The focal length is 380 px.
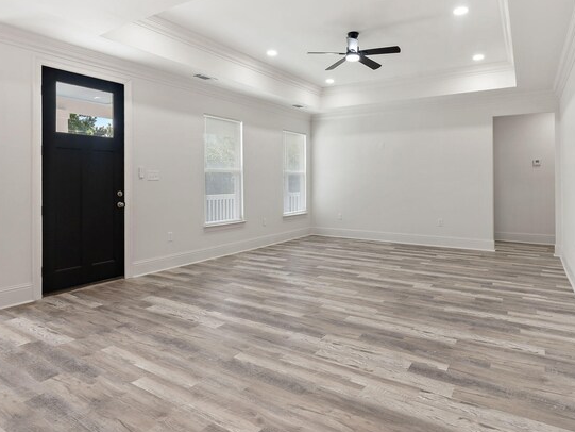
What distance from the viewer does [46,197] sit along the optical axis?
4.06 m

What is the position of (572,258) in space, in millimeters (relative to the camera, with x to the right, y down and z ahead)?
(3284, 483, 4235)

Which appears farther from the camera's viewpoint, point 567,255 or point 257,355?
point 567,255

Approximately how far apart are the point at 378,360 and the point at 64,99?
409 cm

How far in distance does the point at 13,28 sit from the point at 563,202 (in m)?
6.73

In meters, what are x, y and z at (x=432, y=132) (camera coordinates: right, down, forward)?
(2.69, -1.55, 6.96)

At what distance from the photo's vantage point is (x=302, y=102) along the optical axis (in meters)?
7.07

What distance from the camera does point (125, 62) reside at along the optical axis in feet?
15.4

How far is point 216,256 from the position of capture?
6049 mm

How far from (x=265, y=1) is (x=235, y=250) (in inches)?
149

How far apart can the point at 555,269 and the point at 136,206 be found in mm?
5470

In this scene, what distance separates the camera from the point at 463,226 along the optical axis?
6.69 metres

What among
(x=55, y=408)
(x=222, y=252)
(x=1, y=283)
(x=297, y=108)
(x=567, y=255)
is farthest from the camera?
(x=297, y=108)

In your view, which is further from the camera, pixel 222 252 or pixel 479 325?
pixel 222 252

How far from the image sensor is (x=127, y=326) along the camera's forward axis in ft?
10.4

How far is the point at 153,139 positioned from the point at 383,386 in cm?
420

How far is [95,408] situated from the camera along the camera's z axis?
2.02 meters

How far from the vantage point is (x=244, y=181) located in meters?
6.57

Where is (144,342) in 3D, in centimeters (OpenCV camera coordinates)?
(-103, 91, 283)

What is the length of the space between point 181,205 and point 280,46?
2.59 meters

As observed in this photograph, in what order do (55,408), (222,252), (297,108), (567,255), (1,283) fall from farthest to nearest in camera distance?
(297,108) > (222,252) > (567,255) > (1,283) > (55,408)

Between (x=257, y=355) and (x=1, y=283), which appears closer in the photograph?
(x=257, y=355)

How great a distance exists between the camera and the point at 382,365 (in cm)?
238
